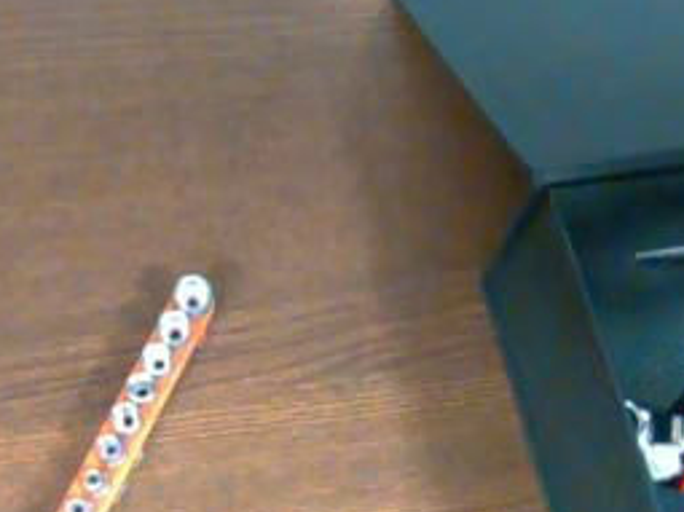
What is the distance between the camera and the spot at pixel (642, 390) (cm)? Approximately 37.1 cm
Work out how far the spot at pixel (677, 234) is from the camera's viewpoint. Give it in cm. Approximately 38.5 cm
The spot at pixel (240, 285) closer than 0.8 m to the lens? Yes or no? Yes
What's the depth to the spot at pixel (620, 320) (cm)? Approximately 38.4 cm
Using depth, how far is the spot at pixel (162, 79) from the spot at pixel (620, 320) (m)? Approximately 0.238 m
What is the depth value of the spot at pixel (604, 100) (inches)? Approximately 14.1 in
